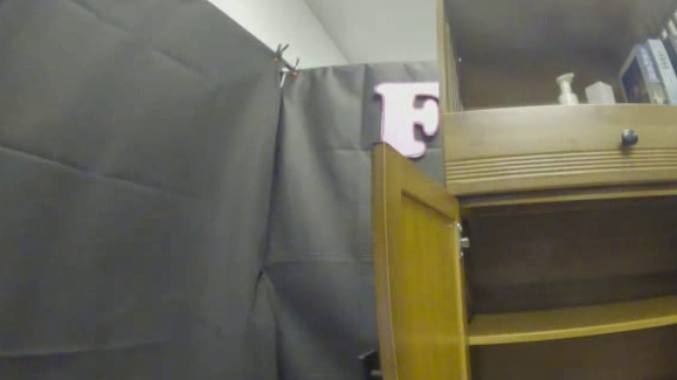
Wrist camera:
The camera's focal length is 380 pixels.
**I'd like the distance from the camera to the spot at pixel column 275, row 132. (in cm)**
142.9 centimeters

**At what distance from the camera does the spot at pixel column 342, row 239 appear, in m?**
1.224 meters

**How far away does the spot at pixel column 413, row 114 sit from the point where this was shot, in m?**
1.399 meters

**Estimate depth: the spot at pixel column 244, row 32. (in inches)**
56.4 inches

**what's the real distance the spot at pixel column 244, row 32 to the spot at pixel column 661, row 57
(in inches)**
58.0 inches

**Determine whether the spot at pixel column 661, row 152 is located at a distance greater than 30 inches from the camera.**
nope

